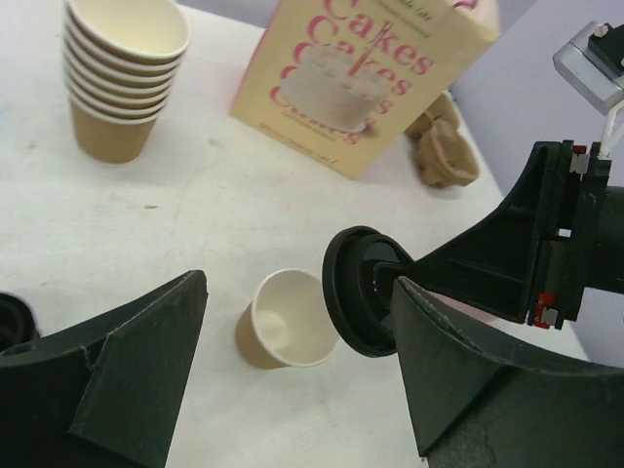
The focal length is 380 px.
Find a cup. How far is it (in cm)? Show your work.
Location: (141, 31)
Opposite edges: (83, 32), (189, 32)
Apparent size = 189 − 83 = 106 px
Actual size ≈ 7.9 cm
Distance = focal length × actual size ÷ apparent size = 380 × 7.9 ÷ 106 = 28.3 cm
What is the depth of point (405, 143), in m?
0.715
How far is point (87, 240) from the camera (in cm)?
36.4
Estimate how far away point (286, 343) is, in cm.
41.6
